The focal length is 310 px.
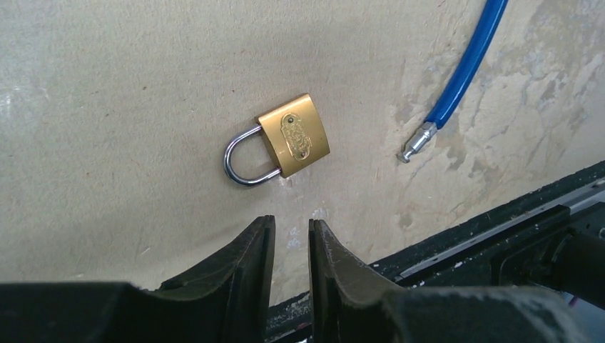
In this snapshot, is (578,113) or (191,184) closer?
(191,184)

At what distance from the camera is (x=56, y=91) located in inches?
4.88

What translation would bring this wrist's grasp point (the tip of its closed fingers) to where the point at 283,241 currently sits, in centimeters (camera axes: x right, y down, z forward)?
(-0.7, 1.7, 4.1)

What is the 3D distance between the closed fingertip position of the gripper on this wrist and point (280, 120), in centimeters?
5.2

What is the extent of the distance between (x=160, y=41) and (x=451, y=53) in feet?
0.60

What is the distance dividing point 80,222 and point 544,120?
36.0cm

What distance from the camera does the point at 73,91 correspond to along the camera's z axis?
12.6 centimetres

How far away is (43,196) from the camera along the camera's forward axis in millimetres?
131

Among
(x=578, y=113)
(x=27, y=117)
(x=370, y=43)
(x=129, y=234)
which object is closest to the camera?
(x=27, y=117)

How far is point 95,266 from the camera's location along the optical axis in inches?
5.75

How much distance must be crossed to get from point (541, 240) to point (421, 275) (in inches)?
6.23

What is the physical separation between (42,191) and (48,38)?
0.06m

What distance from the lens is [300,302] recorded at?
210 mm

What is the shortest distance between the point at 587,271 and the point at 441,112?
0.756 feet

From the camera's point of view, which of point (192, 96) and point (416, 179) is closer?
point (192, 96)

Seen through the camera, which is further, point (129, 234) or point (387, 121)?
point (387, 121)

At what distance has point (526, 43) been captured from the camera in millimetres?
243

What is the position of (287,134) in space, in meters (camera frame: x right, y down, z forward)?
(-0.010, -0.020, 0.159)

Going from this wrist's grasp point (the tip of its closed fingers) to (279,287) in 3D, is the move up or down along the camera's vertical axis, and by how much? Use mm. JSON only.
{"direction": "down", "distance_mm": 48}

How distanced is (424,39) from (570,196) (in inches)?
11.12

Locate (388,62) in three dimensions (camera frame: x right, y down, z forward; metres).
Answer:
(0.051, -0.070, 0.191)

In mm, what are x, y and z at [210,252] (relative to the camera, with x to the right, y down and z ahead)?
(-54, 44, 170)

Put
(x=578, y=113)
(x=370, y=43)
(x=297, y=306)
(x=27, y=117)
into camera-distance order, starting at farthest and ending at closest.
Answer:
(x=578, y=113), (x=297, y=306), (x=370, y=43), (x=27, y=117)

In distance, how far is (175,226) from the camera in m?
0.16

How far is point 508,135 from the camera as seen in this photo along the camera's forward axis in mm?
262

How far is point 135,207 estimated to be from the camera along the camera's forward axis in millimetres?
148

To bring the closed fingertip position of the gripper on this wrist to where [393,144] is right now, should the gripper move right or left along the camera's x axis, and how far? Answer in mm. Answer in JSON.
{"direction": "right", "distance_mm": 67}
